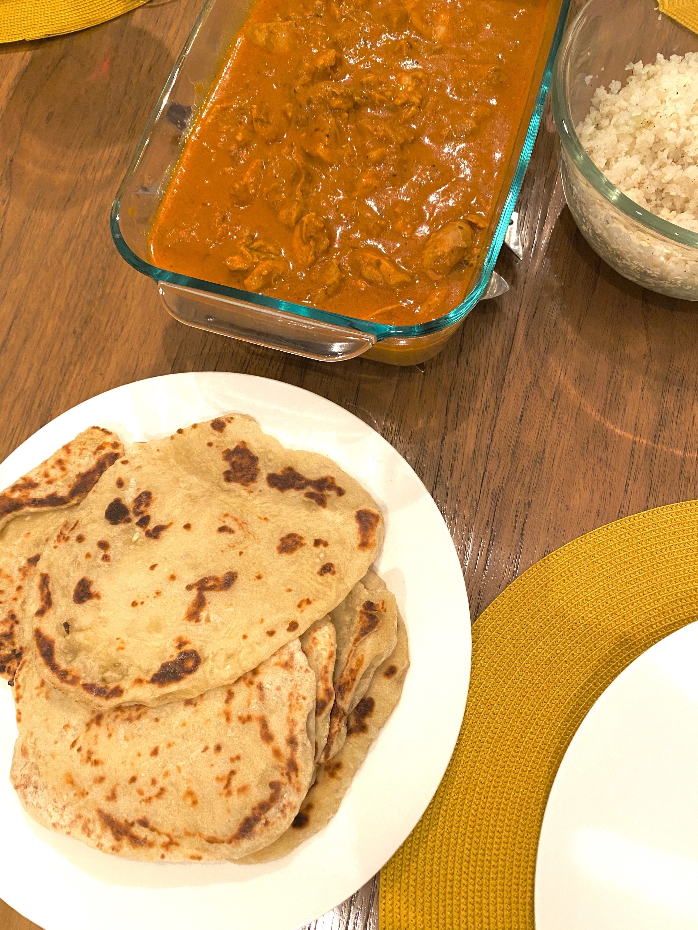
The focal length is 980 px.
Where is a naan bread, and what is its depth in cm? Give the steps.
Location: (196, 565)
Edges: (36, 654), (355, 481)
Size in pixels = √((355 − 36)² + (654 − 481)²) = 363 px
Actual size ≈ 20.6 cm
Distance = focal length × actual size ÷ size in pixels = 980 × 20.6 ÷ 363 = 55.6 cm
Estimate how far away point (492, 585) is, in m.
0.60
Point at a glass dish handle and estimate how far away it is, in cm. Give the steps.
Location: (263, 326)
Edges: (161, 296), (370, 348)
Size in pixels = √((370 − 161)² + (348 − 296)²) = 215 px
Actual size ≈ 12.5 cm
Distance = focal length × actual size ÷ size in pixels = 980 × 12.5 ÷ 215 = 57.0 cm
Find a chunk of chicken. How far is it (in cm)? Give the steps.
Location: (378, 270)
Edges: (350, 258), (409, 283)
Size in pixels = √((409 − 350)² + (283 − 258)²) = 64 px
Actual size ≈ 3.7 cm
Distance = focal length × actual size ÷ size in pixels = 980 × 3.7 ÷ 64 = 56.7 cm
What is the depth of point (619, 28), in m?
0.61
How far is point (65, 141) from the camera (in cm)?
70.8
